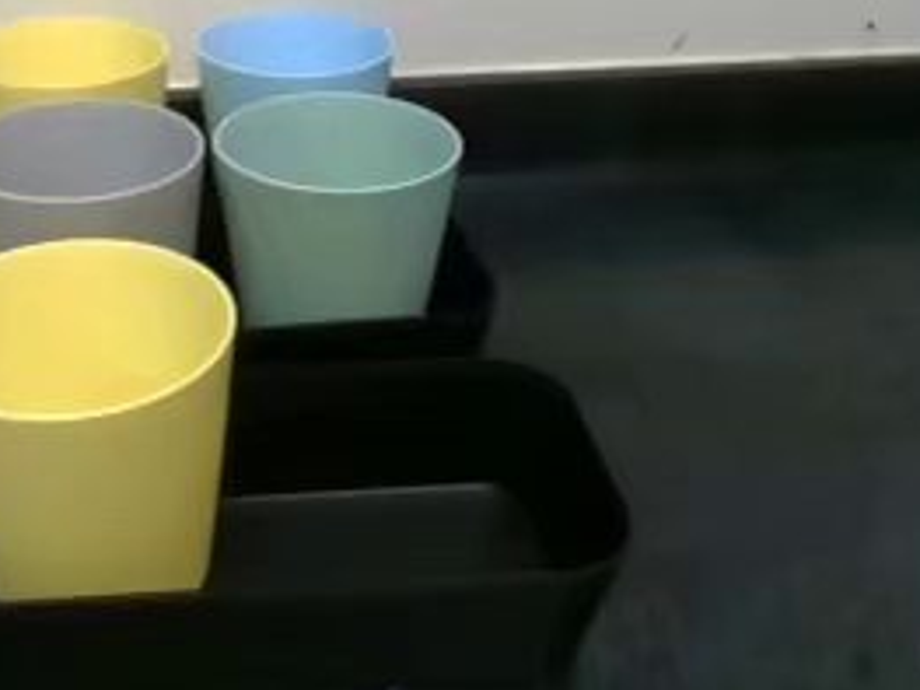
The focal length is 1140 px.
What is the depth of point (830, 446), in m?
0.367
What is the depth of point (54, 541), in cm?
25.0
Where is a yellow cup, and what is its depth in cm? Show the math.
Location: (68, 337)
Edges: (64, 244), (85, 594)
Apparent size = √((85 − 64)² + (594 − 244)²) = 351 px
Physical size ≈ 8.5 cm
Distance = focal length × physical size / apparent size = 1140 × 8.5 / 351 = 27.6 cm
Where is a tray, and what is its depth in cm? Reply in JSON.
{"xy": [418, 534], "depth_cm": 32.8}
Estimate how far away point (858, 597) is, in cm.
31.1
